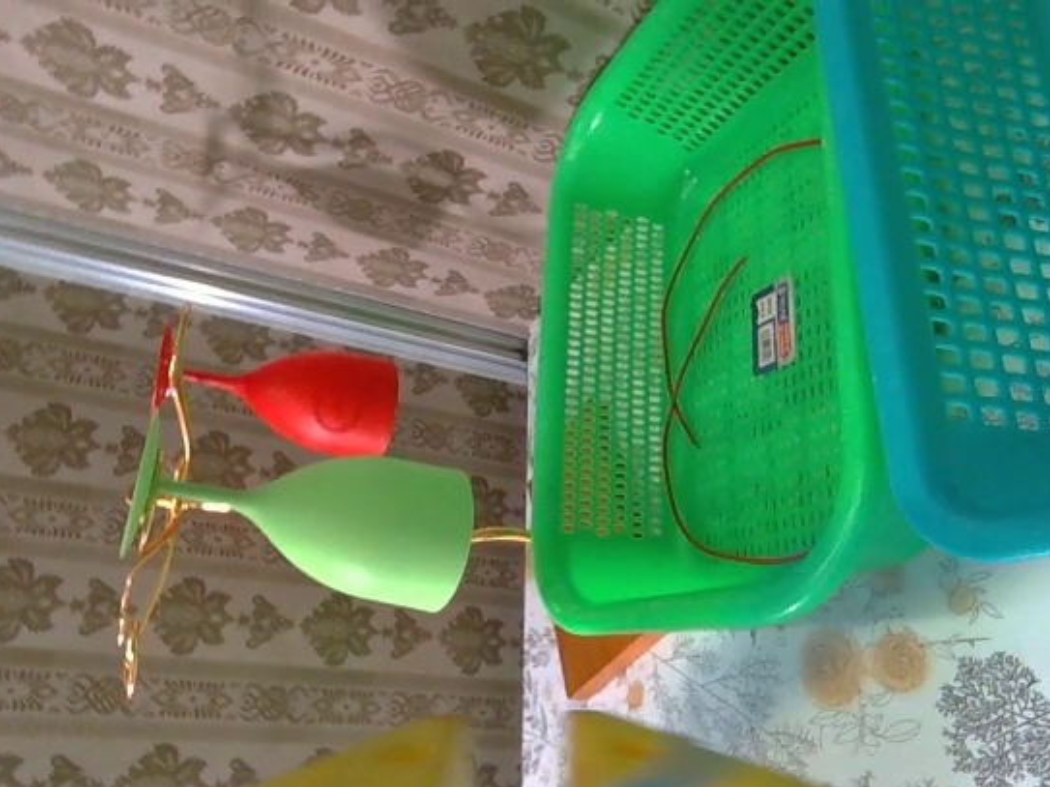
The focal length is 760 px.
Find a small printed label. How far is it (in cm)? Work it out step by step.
Position in the image: (776, 300)
Opposite edges: (774, 285), (774, 370)
Span in the image = 370 - 285 = 85 px
Physical span ≈ 5.4 cm
Depth = focal length * physical span / span in the image = 760 * 5.4 / 85 = 48.3 cm
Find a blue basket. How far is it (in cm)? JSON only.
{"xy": [977, 107], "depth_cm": 30.0}
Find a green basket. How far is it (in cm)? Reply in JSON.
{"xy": [710, 86], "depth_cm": 49.3}
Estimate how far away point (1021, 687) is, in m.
0.297
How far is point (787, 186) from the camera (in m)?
0.465
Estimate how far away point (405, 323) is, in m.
0.807
